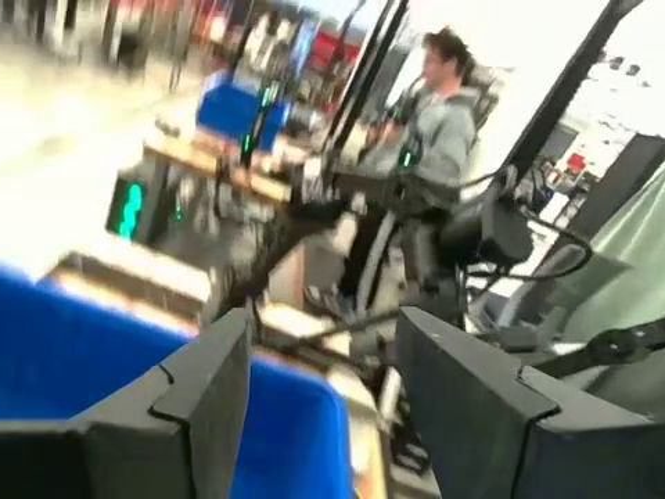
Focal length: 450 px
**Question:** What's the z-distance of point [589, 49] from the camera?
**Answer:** 74 centimetres

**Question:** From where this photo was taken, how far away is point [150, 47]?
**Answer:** 522 centimetres

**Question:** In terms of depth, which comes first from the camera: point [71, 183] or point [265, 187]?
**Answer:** Point [265, 187]

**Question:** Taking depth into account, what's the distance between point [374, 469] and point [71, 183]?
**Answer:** 287 centimetres

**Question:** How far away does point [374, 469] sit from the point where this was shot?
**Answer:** 82 centimetres

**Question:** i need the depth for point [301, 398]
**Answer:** 60 centimetres

